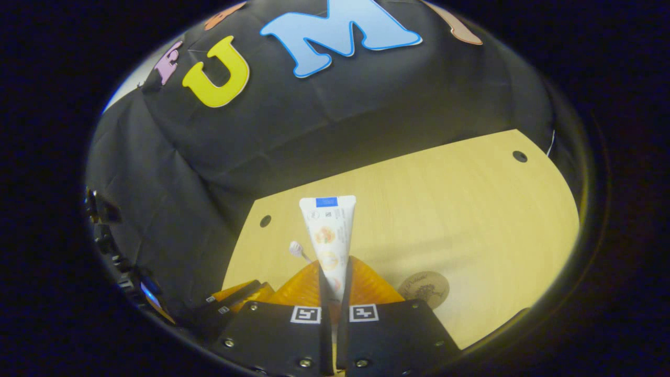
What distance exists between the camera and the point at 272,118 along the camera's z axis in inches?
16.97

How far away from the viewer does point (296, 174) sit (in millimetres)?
615

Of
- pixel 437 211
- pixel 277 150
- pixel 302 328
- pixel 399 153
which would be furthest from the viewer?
pixel 277 150

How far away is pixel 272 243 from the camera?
0.443 m

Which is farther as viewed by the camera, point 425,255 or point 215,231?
point 215,231

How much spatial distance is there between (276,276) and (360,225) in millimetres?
237

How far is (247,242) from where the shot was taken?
50.6cm

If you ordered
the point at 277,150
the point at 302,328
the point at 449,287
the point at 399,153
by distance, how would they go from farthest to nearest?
the point at 277,150
the point at 399,153
the point at 449,287
the point at 302,328

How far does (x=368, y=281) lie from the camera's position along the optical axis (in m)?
0.105

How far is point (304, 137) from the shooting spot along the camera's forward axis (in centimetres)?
47.6

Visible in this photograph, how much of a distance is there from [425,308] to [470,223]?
0.883 feet

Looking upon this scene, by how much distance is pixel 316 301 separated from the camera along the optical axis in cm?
8.5

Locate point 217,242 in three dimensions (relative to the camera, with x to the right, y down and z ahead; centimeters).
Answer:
(-70.6, 26.5, 88.5)

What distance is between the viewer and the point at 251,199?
0.819 meters

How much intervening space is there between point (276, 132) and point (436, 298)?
0.604 meters

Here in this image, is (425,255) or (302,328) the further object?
(425,255)

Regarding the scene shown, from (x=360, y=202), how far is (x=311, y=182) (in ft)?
0.919

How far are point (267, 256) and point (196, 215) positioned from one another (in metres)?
0.723

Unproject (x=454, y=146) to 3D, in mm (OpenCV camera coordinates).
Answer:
(355, -189, 375)

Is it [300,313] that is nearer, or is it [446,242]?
[300,313]

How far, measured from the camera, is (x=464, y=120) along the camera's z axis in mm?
309

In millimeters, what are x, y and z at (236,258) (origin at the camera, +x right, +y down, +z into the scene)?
(-302, 196, 472)

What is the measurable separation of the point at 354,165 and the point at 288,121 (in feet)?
0.835
